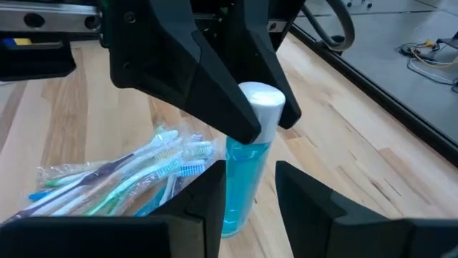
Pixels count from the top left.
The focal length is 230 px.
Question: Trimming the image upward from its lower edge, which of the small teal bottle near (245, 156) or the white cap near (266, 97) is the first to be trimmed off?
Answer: the small teal bottle

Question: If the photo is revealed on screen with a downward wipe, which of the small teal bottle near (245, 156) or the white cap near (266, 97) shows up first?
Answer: the white cap

